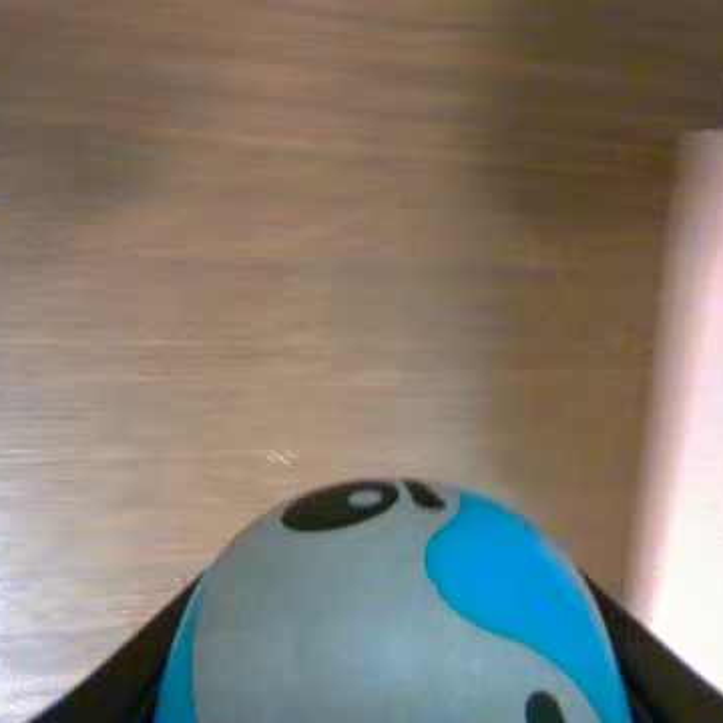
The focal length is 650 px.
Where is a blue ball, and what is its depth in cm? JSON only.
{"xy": [392, 609], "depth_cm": 6.6}
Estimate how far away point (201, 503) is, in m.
0.164
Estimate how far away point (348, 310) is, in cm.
15.2
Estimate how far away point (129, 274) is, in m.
0.142
